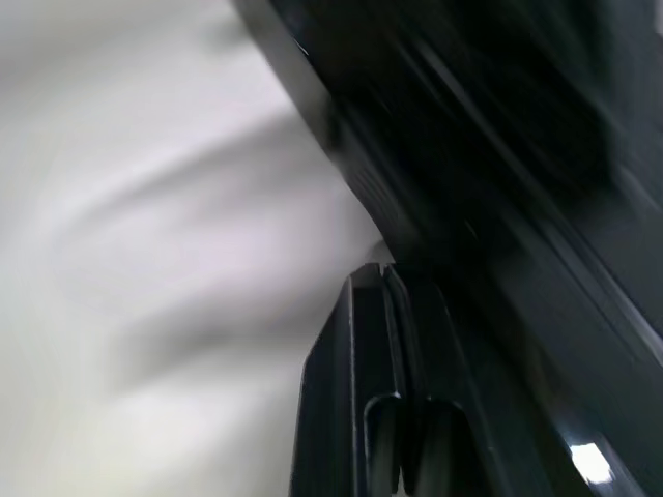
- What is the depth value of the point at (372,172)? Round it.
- 9 centimeters
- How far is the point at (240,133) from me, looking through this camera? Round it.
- 11 centimeters
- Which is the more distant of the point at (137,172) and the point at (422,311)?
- The point at (137,172)
